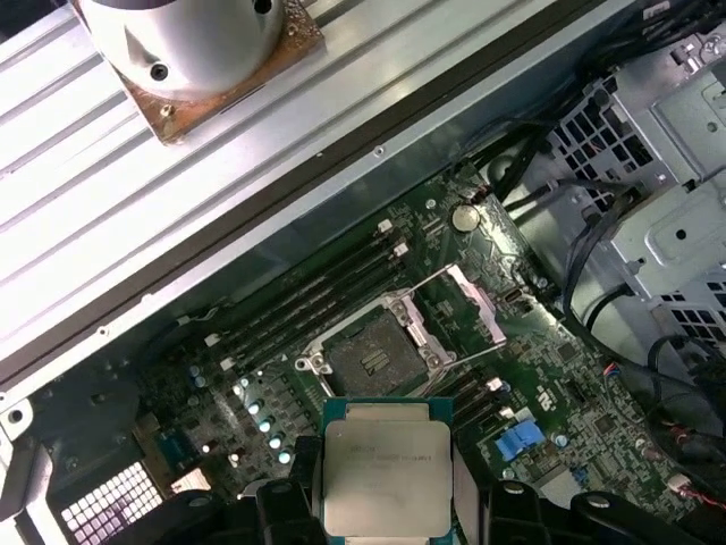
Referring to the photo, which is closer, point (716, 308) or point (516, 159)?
point (716, 308)

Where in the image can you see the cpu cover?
(479, 303)

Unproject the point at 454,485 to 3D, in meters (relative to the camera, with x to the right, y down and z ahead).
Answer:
(0.030, 0.068, 0.146)

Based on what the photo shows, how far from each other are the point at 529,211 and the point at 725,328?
14.9 centimetres

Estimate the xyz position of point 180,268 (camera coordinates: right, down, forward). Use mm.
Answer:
(-75, -4, 186)

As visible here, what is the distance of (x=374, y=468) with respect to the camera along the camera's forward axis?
5.84 inches

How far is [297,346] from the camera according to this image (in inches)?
13.03

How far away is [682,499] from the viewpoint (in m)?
0.320

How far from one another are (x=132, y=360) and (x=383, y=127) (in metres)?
0.216

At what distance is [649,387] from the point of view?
13.27 inches

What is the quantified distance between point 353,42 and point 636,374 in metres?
0.343

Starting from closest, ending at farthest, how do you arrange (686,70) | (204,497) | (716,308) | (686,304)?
(204,497), (686,70), (716,308), (686,304)

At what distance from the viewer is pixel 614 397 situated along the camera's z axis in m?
0.326

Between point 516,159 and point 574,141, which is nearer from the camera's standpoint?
point 574,141

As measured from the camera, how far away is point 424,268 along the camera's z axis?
334mm

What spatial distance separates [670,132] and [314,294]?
245 millimetres

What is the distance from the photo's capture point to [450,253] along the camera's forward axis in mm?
335

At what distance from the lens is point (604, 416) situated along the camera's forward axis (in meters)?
0.324
